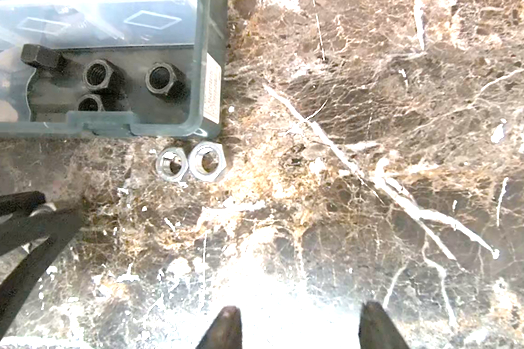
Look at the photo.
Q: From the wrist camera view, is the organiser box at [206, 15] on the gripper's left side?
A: yes
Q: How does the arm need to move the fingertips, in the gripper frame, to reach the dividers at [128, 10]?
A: left: 0.10 metres, up: 0.07 metres, forward: 0.13 metres
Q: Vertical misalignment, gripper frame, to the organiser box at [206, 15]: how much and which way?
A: up: 0.07 metres
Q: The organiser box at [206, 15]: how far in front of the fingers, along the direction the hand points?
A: ~0.12 metres
